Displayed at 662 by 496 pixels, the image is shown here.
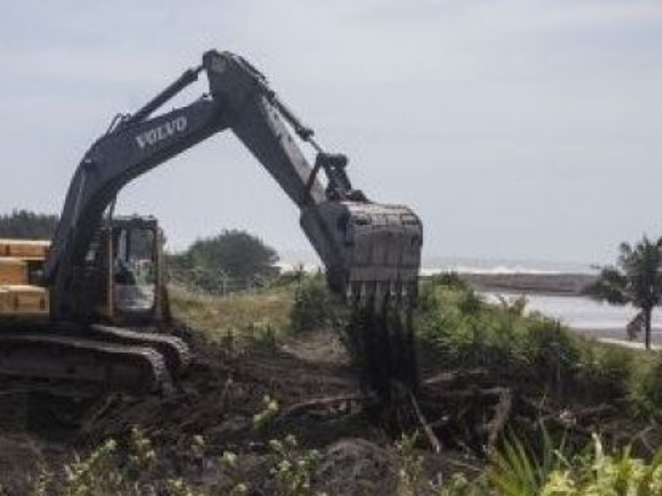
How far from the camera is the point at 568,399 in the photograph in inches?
938

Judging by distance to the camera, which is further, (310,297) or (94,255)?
(310,297)

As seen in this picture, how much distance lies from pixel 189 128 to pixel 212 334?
42.2 ft

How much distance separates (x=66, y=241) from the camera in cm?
1819

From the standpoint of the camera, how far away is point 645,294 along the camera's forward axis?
168 ft

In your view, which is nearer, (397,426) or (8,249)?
(397,426)

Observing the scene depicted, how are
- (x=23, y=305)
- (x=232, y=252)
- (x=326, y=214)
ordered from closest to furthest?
(x=326, y=214)
(x=23, y=305)
(x=232, y=252)

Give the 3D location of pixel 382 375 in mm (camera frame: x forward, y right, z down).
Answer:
(14696, 629, 1571)

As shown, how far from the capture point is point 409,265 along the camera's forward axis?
14.2m

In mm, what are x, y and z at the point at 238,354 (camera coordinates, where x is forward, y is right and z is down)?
(23340, -1801, 2083)

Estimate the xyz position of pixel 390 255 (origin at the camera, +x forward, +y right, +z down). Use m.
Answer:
(13.95, 0.69, 0.09)

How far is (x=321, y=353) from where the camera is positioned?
27388mm

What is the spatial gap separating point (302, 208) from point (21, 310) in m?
5.50

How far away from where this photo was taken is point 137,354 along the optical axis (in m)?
17.0

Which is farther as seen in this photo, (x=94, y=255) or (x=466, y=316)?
(x=466, y=316)

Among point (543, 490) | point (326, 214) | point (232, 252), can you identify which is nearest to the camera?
point (543, 490)

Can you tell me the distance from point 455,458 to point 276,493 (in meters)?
4.87

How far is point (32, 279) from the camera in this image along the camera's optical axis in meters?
19.1

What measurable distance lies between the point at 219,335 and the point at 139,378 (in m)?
11.8

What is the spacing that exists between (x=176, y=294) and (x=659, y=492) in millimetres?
29995

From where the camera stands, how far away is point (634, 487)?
518cm

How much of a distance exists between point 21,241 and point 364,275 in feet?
27.1

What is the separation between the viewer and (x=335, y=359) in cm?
2635
